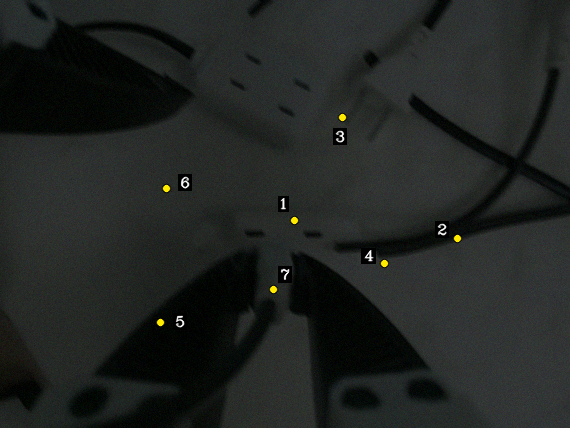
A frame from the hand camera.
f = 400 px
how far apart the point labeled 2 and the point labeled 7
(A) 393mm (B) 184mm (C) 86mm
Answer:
(C)
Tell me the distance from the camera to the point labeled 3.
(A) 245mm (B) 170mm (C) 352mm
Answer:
(B)
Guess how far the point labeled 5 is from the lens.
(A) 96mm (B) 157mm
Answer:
(A)
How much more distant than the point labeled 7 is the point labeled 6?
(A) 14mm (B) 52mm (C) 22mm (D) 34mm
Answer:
(B)
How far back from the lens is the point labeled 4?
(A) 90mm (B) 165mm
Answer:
(B)
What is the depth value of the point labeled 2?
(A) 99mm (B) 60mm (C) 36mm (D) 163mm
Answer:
(D)
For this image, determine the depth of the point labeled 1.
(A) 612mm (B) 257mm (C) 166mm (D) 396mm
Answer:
(C)
